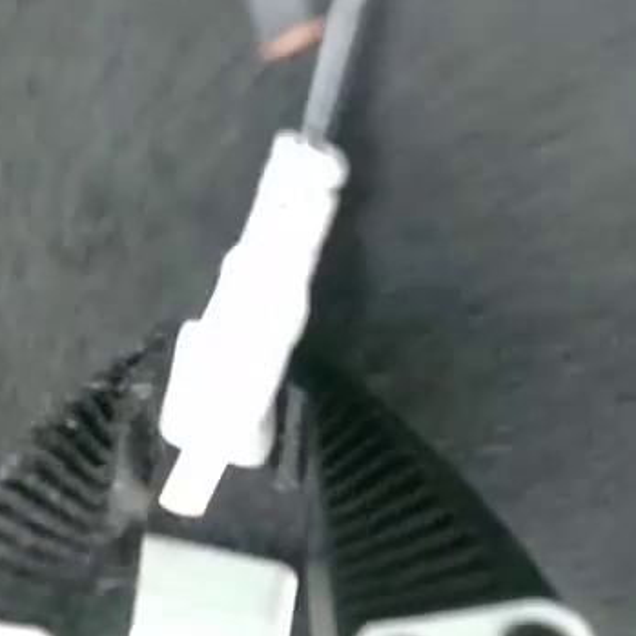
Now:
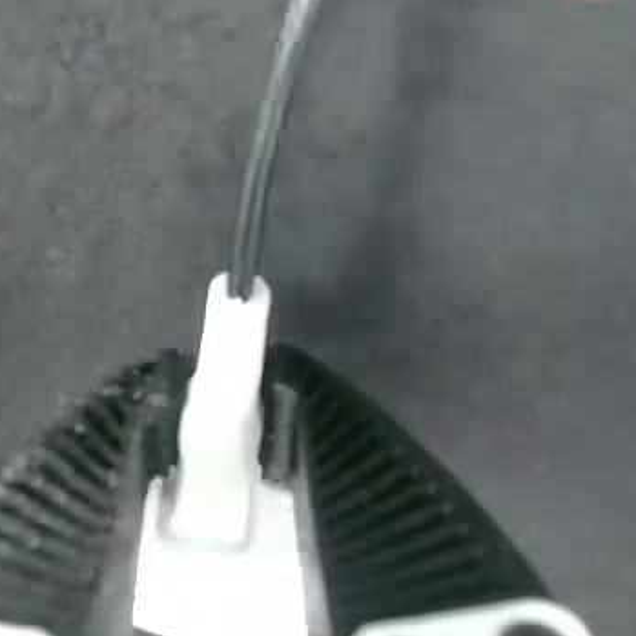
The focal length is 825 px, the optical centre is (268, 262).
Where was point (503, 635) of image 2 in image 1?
on the gripper
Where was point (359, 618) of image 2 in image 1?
on the gripper
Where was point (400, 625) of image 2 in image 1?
on the gripper
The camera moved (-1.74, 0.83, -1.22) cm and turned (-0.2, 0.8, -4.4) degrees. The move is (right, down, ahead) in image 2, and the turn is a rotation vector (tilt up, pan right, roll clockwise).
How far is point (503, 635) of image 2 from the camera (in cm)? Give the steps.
Same point in image 1: it moves with the camera, so can't triangulate
Estimated depth ~ 7.9 cm
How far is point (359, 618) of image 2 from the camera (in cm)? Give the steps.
Same point in image 1: it moves with the camera, so can't triangulate
Estimated depth ~ 8.1 cm
